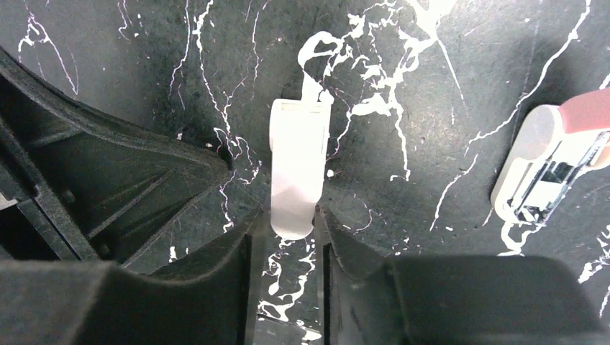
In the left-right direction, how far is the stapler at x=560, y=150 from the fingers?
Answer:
118 millimetres right
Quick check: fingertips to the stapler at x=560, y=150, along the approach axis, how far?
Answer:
10 millimetres
